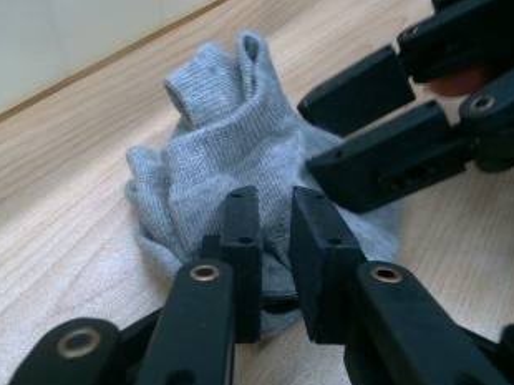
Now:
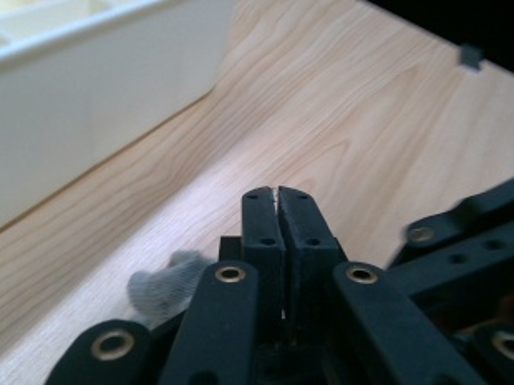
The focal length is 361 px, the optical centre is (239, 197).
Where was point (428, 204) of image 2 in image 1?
hidden
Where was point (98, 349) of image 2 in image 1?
on the gripper
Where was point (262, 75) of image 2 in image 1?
out of view
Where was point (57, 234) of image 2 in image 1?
[134, 77]
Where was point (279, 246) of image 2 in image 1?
on the gripper
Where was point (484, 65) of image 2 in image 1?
out of view
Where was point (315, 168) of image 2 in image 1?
[373, 36]
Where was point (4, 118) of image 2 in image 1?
out of view
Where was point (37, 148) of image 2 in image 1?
out of view
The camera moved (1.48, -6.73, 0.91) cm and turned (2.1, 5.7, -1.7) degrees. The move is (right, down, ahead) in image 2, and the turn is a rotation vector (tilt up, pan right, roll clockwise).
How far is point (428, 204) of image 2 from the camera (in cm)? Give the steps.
Match in image 1: hidden, so can't triangulate
Depth ≈ 21.3 cm
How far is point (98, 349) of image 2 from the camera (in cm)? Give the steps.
Match in image 1: it moves with the camera, so can't triangulate
Depth ≈ 5.5 cm
